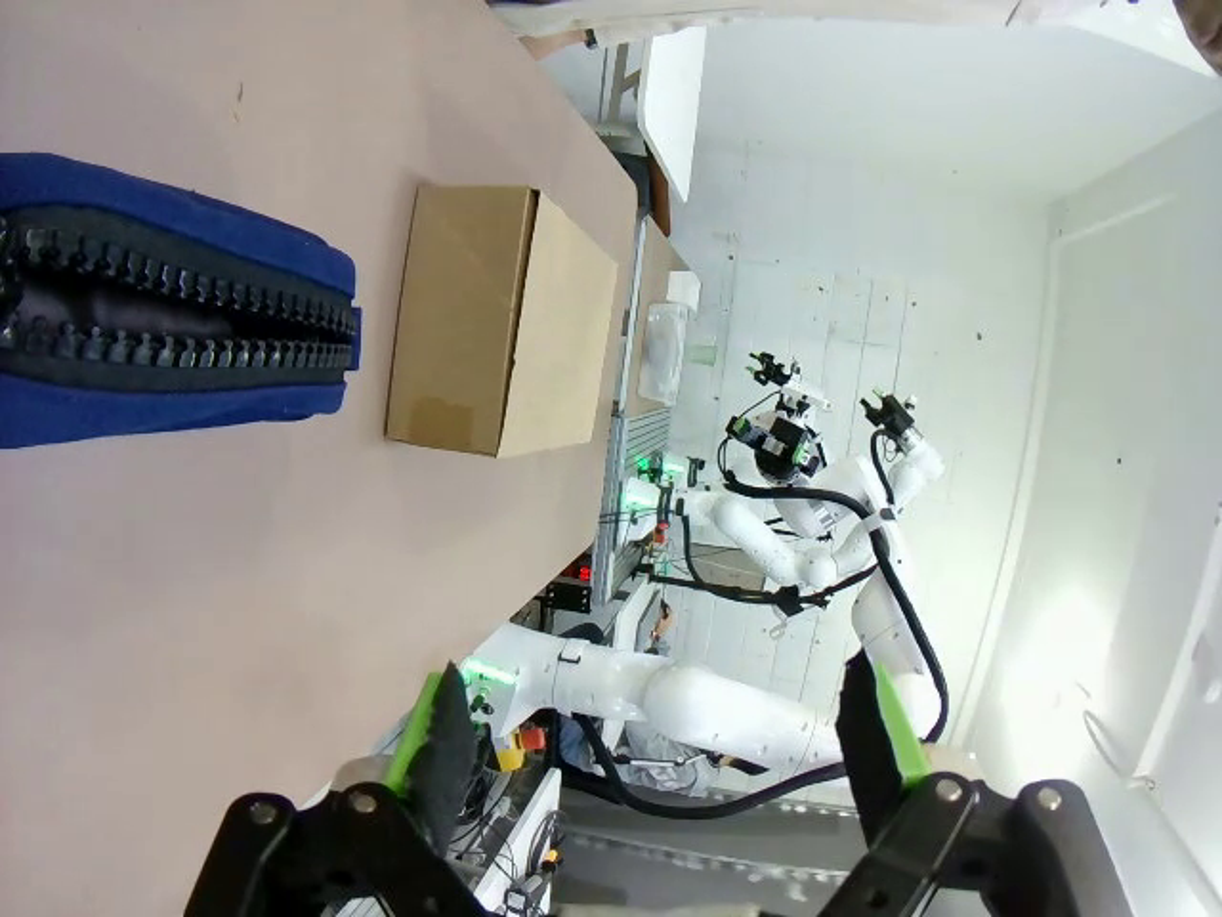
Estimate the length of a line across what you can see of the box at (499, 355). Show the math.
Actual span ≈ 17.6 cm
Endpoints: (486, 453), (522, 188)
Span in the image = √((522 − 486)² + (453 − 188)²) = 267 px
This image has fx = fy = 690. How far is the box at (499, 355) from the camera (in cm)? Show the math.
Distance from the camera = focal length × actual span ÷ span in the image = 690 × 17.6 ÷ 267 = 45.5 cm
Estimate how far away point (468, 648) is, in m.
0.669
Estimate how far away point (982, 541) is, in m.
3.289
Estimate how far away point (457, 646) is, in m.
0.645
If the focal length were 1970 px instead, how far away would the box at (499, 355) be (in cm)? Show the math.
Distance from the camera = focal length × actual span ÷ span in the image = 1970 × 17.6 ÷ 267 = 129.9 cm
